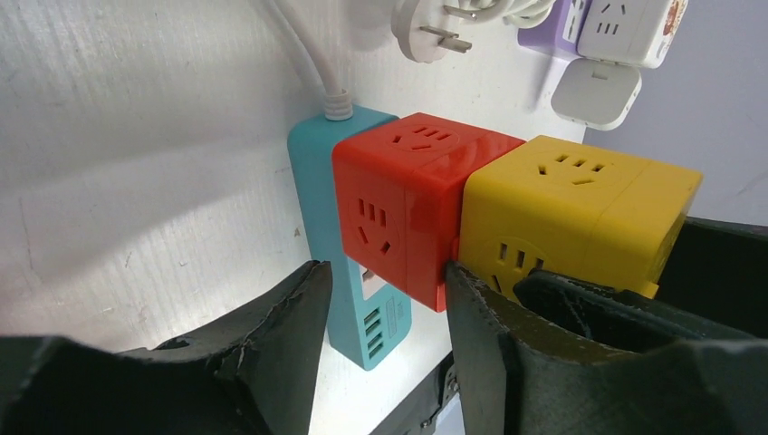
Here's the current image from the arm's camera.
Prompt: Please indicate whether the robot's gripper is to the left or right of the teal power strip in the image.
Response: Right

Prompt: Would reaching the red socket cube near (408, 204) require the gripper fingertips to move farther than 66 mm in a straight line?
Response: No

